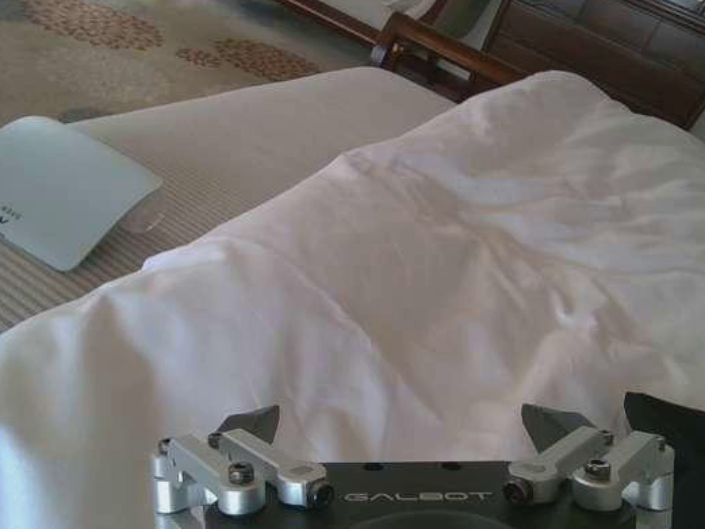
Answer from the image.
[request] Depth estimate for the spot at (98, 206), please. (in meters) Number only.
[reply] 0.58
[request] distance camera the spot at (644, 125)
(in meters) Number only.
[reply] 1.19
[request] Estimate the true distance between the spot at (244, 43) and the spot at (555, 107). (in meters) Number only.
[reply] 2.09
[request] So is the spot at (195, 33) further from the camera than 1.4 metres, would you say? Return a boolean.
[reply] true
